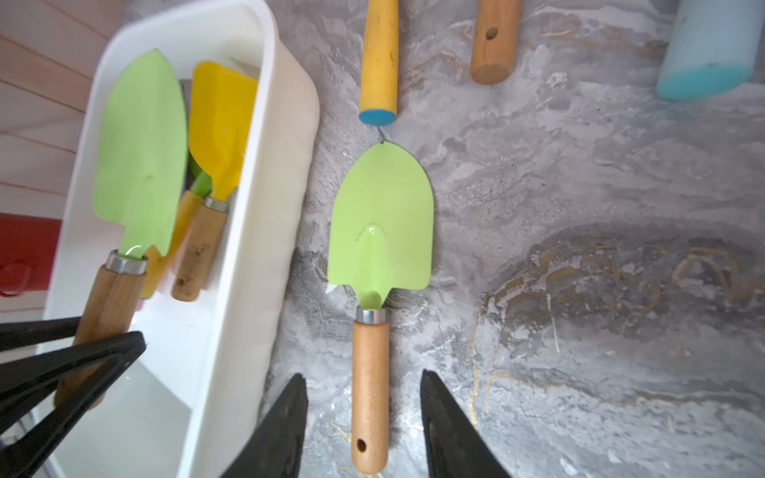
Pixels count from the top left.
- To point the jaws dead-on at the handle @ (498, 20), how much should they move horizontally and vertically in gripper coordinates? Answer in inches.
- The gripper should go 2.7 in to the right and 4.7 in up.
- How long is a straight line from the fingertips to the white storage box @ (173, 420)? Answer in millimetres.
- Looks like 264 mm.
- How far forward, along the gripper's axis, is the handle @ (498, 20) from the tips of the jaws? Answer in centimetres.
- 11.2 cm forward.
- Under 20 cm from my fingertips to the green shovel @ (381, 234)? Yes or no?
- yes
